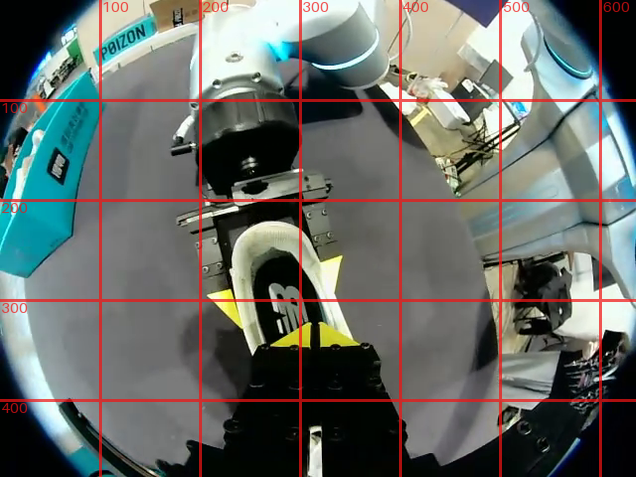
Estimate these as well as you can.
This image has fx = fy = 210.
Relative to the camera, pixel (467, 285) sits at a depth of 27 cm.
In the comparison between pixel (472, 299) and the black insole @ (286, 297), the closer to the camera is the black insole @ (286, 297).
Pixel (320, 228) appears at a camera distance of 17 cm.
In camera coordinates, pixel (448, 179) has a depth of 85 cm.
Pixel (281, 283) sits 18 cm from the camera.
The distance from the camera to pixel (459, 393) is 22 cm.
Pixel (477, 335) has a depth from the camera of 25 cm.
